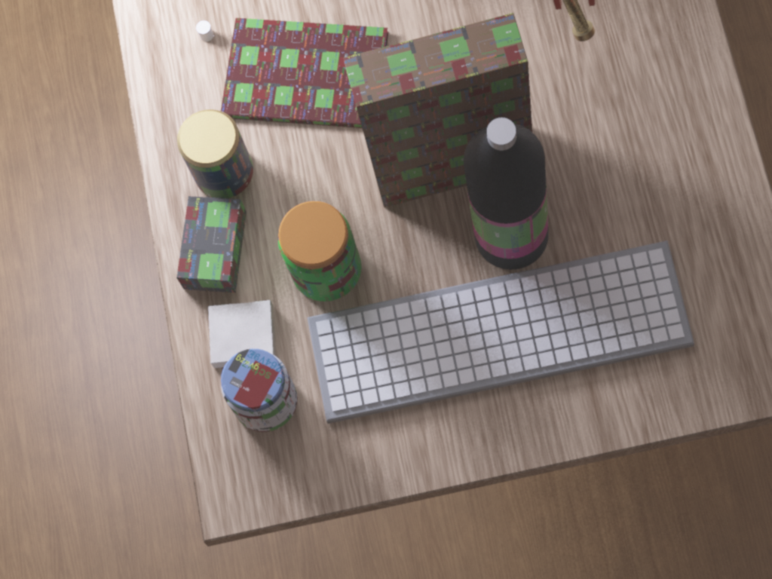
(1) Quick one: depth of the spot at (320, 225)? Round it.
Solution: 7ft.
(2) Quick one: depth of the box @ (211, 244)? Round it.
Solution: 7ft.
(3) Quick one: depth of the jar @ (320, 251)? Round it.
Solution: 7ft.
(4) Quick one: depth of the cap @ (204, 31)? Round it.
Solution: 8ft.
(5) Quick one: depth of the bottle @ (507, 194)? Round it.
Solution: 7ft.
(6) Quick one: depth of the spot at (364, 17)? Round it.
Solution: 8ft.
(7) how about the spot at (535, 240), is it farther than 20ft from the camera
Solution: No.
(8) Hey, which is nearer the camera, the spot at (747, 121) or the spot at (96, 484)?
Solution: The spot at (747, 121).
